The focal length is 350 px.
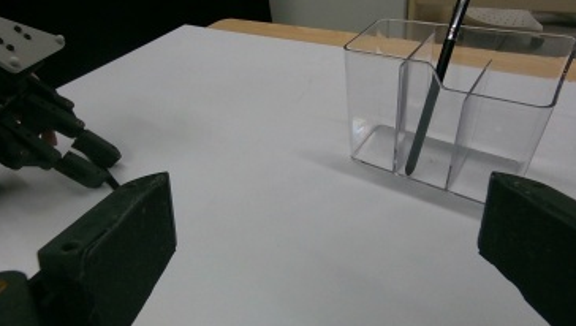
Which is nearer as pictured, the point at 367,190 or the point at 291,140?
the point at 367,190

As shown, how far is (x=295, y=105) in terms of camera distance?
38.0 centimetres

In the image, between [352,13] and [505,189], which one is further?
[352,13]

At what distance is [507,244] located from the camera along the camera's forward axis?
0.087m

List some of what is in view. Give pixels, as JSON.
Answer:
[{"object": "clear divided holder", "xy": [372, 94]}]

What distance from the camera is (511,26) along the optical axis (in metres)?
1.518

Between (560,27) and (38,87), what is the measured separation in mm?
2119

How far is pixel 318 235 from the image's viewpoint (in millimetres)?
245

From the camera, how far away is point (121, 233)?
69 millimetres

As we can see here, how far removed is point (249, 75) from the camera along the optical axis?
0.455 m

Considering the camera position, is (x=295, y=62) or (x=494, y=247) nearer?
(x=494, y=247)

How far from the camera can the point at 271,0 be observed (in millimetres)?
1701

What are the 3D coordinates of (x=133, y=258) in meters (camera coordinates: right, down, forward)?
(-0.033, 0.020, 0.073)

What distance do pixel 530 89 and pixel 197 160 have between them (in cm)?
27.6

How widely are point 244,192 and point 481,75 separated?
0.639 ft

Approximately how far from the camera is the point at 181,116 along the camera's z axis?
40.2cm

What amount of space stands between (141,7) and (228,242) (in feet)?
4.474

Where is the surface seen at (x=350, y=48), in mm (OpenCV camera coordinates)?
(44, -80, 238)
